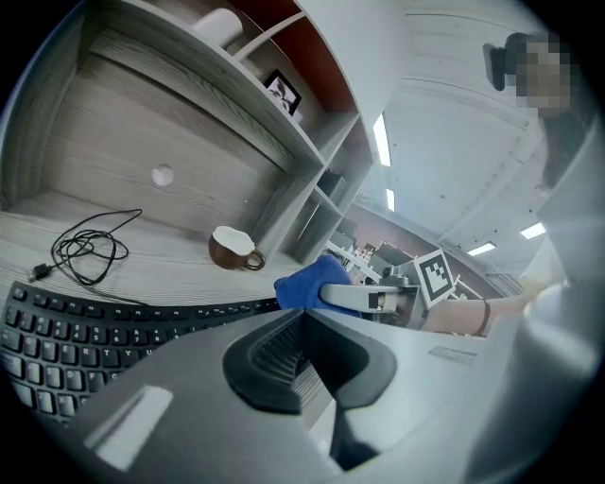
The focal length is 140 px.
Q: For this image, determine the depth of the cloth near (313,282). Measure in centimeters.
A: 19.5
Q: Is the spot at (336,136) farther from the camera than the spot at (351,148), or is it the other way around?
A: spot at (351,148)
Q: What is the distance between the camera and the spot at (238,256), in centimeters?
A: 28.5
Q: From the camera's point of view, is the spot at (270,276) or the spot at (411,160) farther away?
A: spot at (411,160)
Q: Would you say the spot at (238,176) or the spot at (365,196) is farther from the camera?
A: spot at (365,196)
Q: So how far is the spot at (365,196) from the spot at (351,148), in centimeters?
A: 504.3
